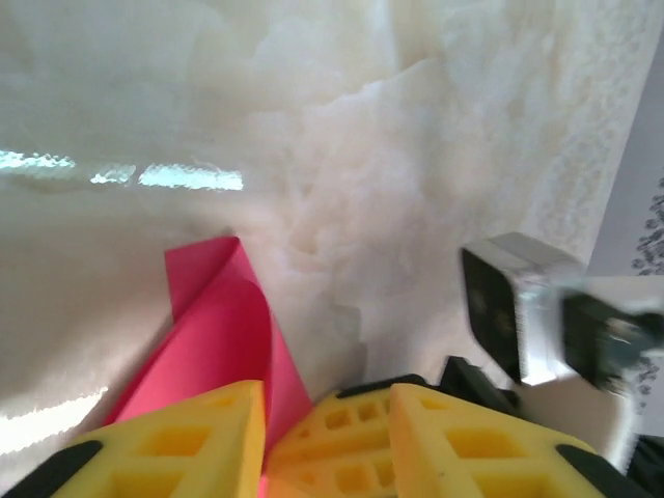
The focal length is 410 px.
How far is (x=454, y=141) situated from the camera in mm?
192

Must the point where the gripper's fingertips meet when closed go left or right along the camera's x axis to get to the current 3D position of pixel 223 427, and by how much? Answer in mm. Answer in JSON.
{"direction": "left", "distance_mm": 18}

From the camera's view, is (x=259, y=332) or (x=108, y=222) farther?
(x=259, y=332)

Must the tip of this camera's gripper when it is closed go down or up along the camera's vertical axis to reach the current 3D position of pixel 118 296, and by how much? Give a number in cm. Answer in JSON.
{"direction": "up", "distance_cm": 2.4}

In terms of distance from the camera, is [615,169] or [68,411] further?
[615,169]

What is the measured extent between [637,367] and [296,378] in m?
0.11

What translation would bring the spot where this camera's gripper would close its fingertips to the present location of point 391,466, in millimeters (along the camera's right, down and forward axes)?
(19, 31, 29)

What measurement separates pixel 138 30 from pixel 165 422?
0.08 meters

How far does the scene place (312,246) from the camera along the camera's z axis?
0.461 ft

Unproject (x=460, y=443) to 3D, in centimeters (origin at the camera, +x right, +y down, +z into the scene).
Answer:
(2.3, 3.3, 7.0)

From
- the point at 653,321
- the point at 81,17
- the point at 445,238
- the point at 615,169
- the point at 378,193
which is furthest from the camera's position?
the point at 615,169

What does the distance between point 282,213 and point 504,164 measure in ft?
0.56

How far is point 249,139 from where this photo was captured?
111mm

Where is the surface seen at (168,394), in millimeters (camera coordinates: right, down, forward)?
(-43, 39, 112)

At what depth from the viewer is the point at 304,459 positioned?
137 mm

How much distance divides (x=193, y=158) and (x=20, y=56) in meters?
0.04

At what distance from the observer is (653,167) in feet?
1.84

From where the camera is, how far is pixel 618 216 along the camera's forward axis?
23.19 inches

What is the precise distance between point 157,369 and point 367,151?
0.10 meters

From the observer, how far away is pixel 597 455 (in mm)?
60

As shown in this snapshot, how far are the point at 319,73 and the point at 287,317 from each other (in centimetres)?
8.0

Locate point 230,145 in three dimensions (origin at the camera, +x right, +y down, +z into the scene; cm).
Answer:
(-2.5, -2.8, 10.7)

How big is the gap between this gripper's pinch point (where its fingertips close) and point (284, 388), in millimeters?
57

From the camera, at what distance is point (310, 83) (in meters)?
0.12

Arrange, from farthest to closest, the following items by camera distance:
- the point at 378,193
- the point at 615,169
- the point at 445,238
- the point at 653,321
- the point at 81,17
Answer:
the point at 615,169 > the point at 445,238 > the point at 378,193 > the point at 653,321 > the point at 81,17

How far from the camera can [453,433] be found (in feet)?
0.23

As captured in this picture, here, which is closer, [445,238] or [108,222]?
[108,222]
